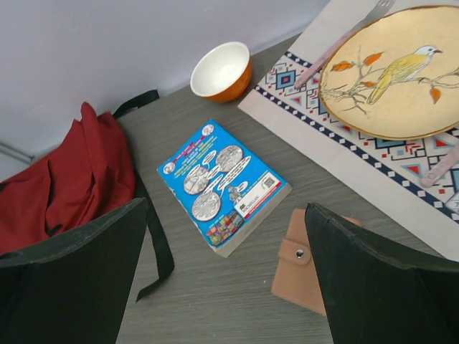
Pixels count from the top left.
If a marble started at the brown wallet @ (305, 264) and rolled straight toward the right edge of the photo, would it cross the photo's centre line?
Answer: No
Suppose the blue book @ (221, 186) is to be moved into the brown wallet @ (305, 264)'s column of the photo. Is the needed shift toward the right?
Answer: Yes
